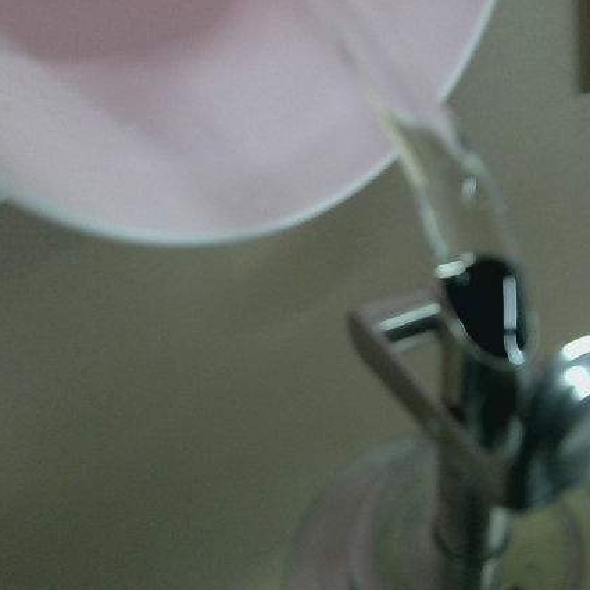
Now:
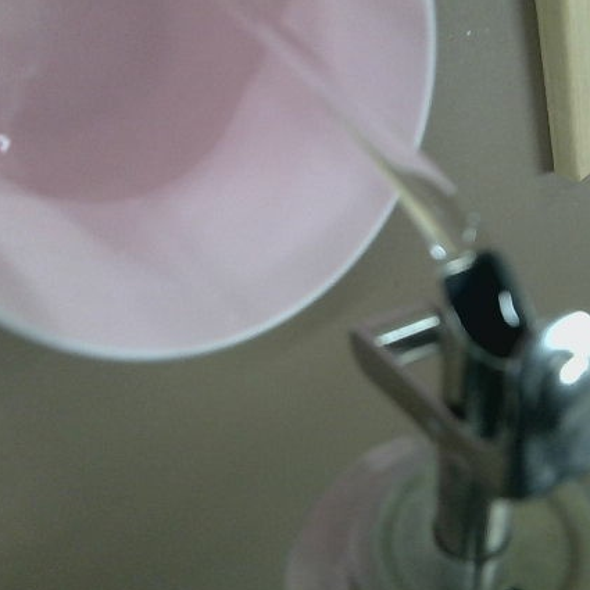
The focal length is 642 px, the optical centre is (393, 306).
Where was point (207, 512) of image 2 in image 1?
[213, 437]
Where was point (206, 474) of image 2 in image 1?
[212, 398]
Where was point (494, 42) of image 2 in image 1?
out of view
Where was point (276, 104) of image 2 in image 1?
out of view
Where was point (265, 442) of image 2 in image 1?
[275, 368]
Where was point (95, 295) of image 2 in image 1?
[92, 167]
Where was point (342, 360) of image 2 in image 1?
[357, 286]
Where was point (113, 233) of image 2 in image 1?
[114, 104]
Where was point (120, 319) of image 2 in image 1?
[123, 197]
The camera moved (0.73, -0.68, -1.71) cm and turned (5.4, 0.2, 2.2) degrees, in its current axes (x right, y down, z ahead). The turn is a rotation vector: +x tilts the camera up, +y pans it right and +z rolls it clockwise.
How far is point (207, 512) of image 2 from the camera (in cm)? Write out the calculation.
Match in image 1: (213, 437)
Lens distortion: small
Corrected for the turn = (213, 437) rotated by (-5.4, -0.2, -2.2) degrees = (213, 509)
Shift in x = 213 - 207 = 6 px, too small to triangulate
Depth by eye ≈ 30.2 cm
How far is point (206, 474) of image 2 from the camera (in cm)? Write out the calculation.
Match in image 1: (212, 398)
Lens distortion: small
Corrected for the turn = (212, 398) rotated by (-5.4, -0.2, -2.2) degrees = (211, 468)
Shift in y = 468 - 474 = -6 px, too small to triangulate
Depth by eye ≈ 28.9 cm
